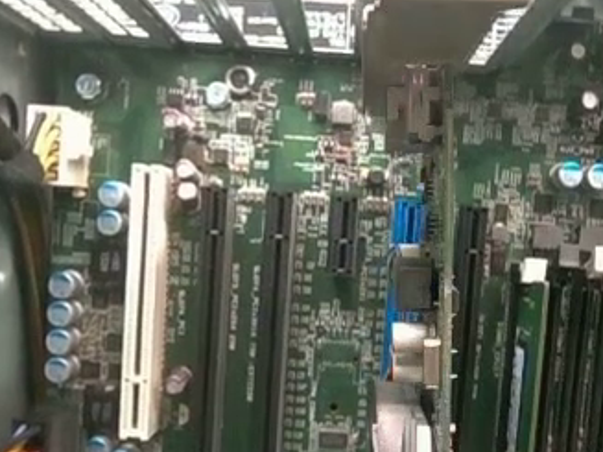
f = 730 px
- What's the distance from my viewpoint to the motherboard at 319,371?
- Close to 9 in.
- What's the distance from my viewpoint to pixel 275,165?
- Close to 9 in.
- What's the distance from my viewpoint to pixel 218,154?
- Close to 9 in.
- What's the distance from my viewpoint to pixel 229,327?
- Close to 9 in.
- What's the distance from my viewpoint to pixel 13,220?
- Close to 9 in.
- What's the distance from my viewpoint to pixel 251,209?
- Close to 9 in.
